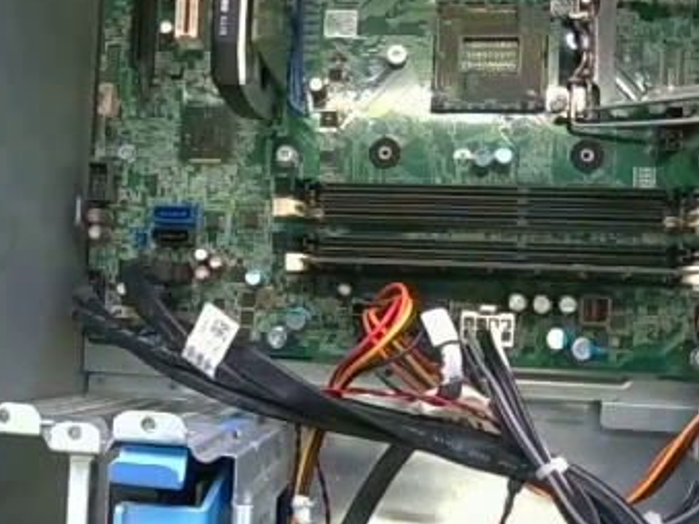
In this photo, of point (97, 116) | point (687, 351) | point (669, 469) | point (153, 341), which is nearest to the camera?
point (153, 341)

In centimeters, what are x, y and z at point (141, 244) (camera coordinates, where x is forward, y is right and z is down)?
(32.6, -8.4, -0.7)

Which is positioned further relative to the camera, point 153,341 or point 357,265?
point 357,265

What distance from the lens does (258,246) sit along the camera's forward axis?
12.77 inches

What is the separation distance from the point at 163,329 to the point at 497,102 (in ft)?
0.504

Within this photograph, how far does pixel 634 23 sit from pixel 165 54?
18.0cm

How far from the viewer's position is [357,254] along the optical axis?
1.013 feet

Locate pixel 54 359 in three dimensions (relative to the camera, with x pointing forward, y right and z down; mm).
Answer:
(304, -113, 38)

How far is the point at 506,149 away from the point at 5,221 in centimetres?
18.0

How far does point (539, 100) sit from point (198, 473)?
0.654 feet

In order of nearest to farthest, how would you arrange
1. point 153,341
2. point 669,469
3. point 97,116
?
point 153,341
point 669,469
point 97,116

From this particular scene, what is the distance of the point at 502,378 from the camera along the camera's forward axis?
0.874 ft

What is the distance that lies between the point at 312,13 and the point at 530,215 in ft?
0.385

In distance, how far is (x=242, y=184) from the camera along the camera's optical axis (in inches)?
12.88

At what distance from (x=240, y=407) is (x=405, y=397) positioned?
0.173 ft

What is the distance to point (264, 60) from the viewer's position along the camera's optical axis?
0.278 metres

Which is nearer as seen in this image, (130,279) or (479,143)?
(130,279)

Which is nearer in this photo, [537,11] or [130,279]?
[130,279]

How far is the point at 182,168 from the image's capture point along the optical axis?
1.081 ft

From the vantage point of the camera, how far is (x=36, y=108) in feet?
0.923

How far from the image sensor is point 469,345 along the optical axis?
28.1 cm

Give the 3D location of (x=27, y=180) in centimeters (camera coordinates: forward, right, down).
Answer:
(27.6, -11.1, -2.8)

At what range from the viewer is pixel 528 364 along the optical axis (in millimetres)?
311
